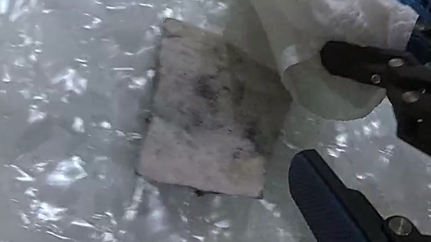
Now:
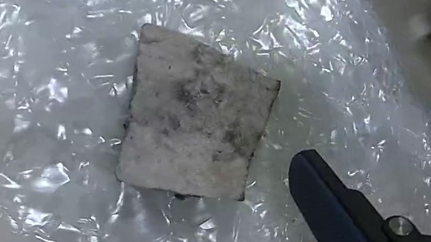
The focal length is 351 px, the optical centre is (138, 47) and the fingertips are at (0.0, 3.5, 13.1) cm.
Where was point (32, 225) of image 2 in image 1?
[44, 220]
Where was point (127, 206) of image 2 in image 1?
[144, 202]
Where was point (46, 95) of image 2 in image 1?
[63, 85]
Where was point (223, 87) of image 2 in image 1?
[244, 84]
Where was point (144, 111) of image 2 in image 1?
[166, 106]
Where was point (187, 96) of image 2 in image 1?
[209, 93]
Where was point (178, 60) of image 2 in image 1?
[200, 55]
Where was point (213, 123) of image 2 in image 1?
[234, 120]
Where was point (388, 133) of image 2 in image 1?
[397, 138]
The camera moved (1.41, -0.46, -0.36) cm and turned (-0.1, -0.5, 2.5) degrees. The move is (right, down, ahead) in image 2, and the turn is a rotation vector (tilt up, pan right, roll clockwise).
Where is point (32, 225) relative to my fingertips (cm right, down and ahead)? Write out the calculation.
In image 1: (44, 220)
Lens distortion: too large to triangulate
Depth ≈ 16.3 cm
Right of the camera ≈ -5.6 cm
Down from the camera ≈ 9.5 cm
Offset = (right, down, depth) - fingertips = (-5.6, 9.5, 16.3) - (0.0, 3.5, 13.1) = (-5.6, 6.0, 3.2) cm
Between the fingers? no
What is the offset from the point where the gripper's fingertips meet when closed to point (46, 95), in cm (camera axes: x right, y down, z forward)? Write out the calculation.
In image 1: (63, 85)
Lens distortion: too large to triangulate
Depth ≈ 19.6 cm
Right of the camera ≈ -5.3 cm
Down from the camera ≈ 2.7 cm
Offset = (right, down, depth) - fingertips = (-5.3, 2.7, 19.6) - (0.0, 3.5, 13.1) = (-5.3, -0.8, 6.5) cm
Between the fingers? no
